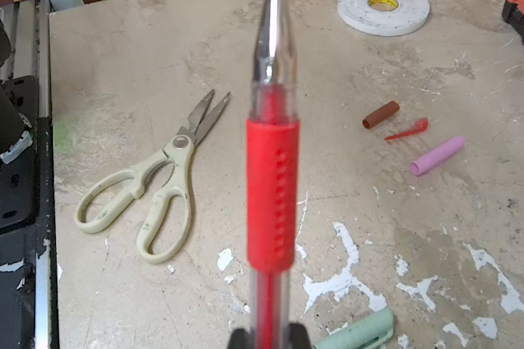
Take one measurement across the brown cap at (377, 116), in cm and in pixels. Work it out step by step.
Physical span ≈ 4.6 cm
Edges: (363, 126), (399, 103)
Span in the image = √((399 - 363)² + (126 - 103)²) = 43 px
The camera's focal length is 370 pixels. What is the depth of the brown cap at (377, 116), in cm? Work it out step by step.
Distance = focal length · physical span / span in the image = 370 · 4.6 / 43 = 39.6 cm
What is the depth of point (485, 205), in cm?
31.7
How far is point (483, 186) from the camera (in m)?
0.328
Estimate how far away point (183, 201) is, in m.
0.329
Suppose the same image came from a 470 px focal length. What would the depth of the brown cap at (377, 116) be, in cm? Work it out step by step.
Distance = focal length · physical span / span in the image = 470 · 4.6 / 43 = 50.3 cm
